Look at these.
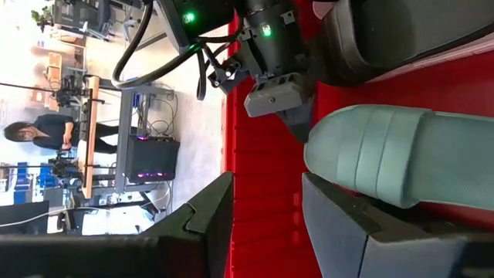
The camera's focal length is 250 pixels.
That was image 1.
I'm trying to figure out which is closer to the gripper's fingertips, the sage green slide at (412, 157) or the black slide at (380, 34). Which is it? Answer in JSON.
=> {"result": "sage green slide"}
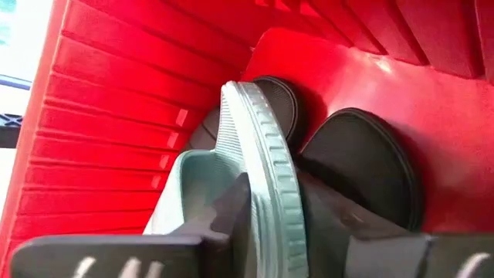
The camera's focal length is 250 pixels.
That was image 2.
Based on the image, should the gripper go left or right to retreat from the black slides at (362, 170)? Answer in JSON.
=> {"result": "left"}
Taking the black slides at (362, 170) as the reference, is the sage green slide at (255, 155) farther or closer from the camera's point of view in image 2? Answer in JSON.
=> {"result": "closer"}
